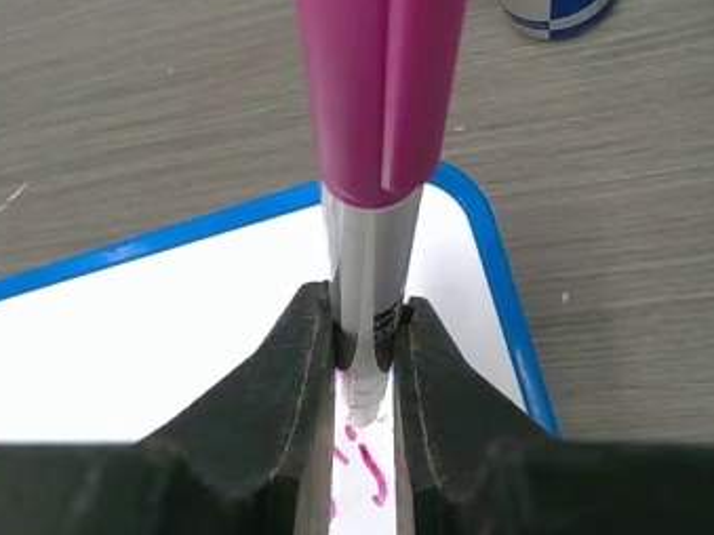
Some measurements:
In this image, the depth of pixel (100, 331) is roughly 22 cm.
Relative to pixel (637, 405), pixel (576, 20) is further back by 5 cm.
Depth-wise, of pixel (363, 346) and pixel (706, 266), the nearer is pixel (363, 346).
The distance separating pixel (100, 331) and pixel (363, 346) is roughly 12 cm.
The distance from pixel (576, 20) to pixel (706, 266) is 12 cm.
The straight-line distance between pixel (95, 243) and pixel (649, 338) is 27 cm.
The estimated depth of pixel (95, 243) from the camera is 42 cm.
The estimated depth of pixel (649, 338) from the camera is 29 cm.
